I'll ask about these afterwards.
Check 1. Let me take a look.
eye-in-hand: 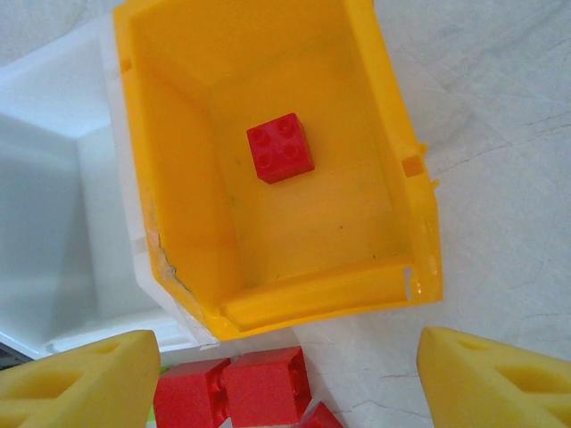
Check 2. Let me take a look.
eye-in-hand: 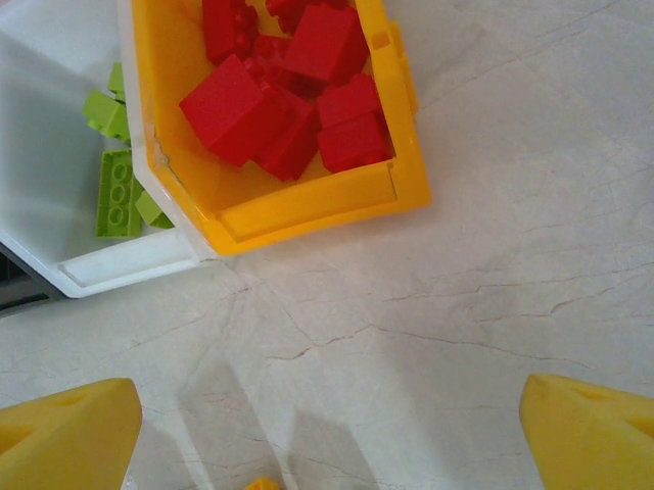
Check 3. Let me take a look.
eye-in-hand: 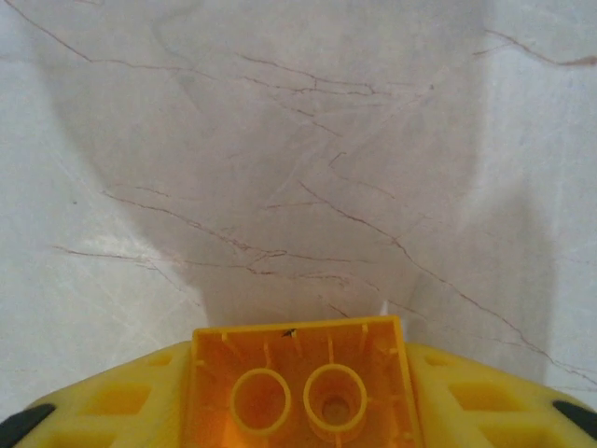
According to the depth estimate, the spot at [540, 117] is 0.082 metres from the camera.
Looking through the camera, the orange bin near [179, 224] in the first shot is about 0.169 metres away.
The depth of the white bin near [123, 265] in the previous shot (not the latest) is 0.241 metres.
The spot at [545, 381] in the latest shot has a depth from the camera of 0.099 metres.
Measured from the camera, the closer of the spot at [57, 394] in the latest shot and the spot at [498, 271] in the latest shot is the spot at [57, 394] in the latest shot.
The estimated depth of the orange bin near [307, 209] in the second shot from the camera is 0.201 metres.
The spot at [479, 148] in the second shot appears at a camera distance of 0.211 metres.
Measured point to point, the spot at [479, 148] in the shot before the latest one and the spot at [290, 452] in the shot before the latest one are 0.201 metres apart.
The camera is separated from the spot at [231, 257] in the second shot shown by 0.261 metres.
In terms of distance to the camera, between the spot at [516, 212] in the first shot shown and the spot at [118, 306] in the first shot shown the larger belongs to the spot at [118, 306] in the first shot shown.
